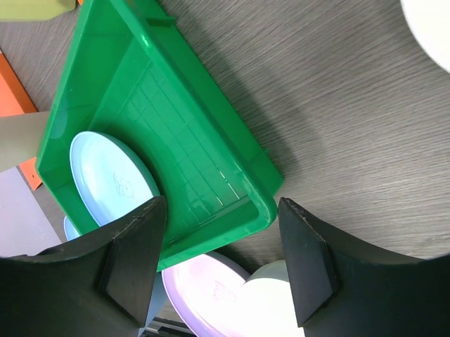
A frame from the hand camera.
Question: Of left or right, which half of the picture contains the part of the light blue plate @ [114, 182]?
A. right
B. left
Answer: B.

Question: Suppose someone pokes the green plastic bin @ [135, 84] so it slides left in the picture; does it go toward the centre or away from the centre of the frame?
A. toward the centre
B. away from the centre
Answer: B.

Question: If only the left half of the picture were kept, would the part of the green plastic bin @ [135, 84] be cropped out?
A. no
B. yes
Answer: A.

